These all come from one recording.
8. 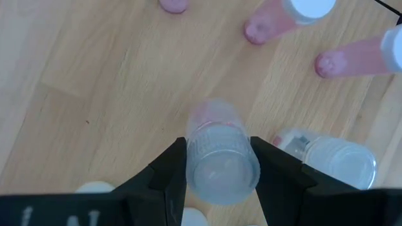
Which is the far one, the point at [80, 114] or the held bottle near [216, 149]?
The point at [80, 114].
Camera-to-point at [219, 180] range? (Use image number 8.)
3.4 inches.
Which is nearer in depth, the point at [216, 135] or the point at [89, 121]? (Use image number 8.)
The point at [216, 135].
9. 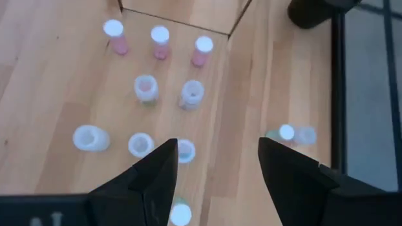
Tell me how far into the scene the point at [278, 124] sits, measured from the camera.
16.9 inches.
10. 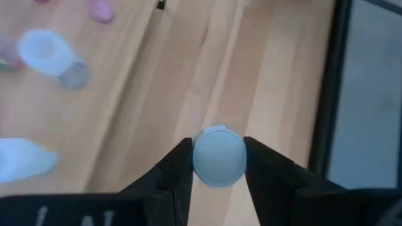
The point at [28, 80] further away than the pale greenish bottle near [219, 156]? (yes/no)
Yes.
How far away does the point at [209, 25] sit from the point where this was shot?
12.0 inches.
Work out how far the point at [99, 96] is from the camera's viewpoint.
8.6 inches.
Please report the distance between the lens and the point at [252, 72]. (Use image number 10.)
12.0 inches.
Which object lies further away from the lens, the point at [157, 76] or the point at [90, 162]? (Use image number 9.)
The point at [157, 76].
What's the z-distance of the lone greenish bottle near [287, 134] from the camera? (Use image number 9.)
14.2 inches.
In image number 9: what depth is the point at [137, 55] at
14.2 inches.
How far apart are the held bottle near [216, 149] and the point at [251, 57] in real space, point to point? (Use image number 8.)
4.1 inches.
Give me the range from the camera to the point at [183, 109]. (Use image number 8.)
6.2 inches.
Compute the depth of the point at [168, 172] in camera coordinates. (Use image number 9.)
3.2 inches.
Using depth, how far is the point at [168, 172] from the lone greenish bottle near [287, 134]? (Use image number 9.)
12.6 inches.
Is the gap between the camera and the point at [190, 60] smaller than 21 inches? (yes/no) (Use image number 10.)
Yes.
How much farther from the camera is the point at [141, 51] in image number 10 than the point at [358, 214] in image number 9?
9.0 inches.
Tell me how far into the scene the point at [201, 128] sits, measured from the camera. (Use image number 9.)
13.9 inches.
